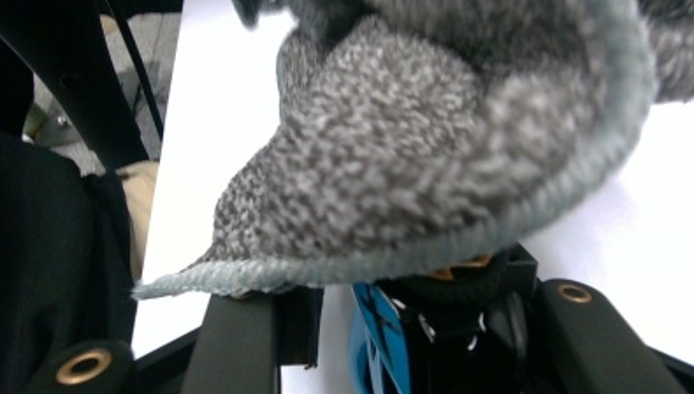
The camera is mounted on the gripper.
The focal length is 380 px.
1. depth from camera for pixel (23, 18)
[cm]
roughly 32.5 centimetres
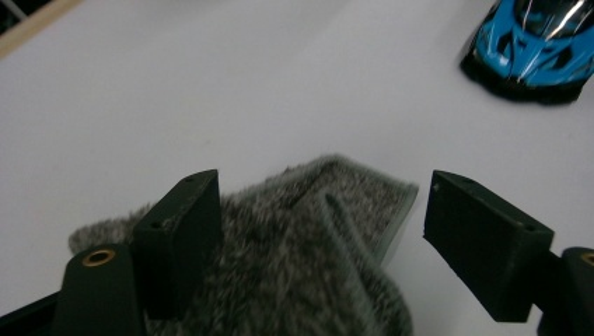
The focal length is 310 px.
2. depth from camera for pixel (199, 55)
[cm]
roughly 25.1 centimetres
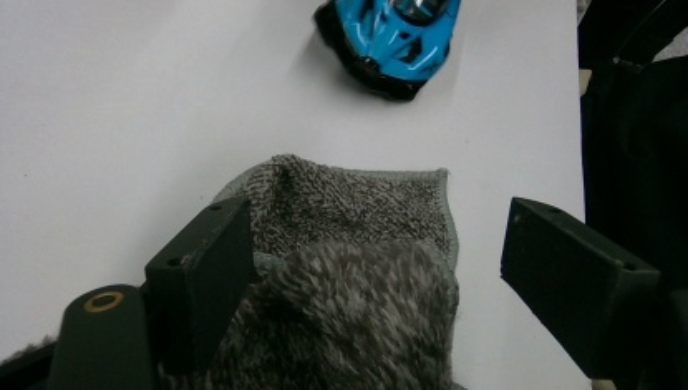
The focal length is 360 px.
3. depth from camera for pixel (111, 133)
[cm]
roughly 16.9 centimetres
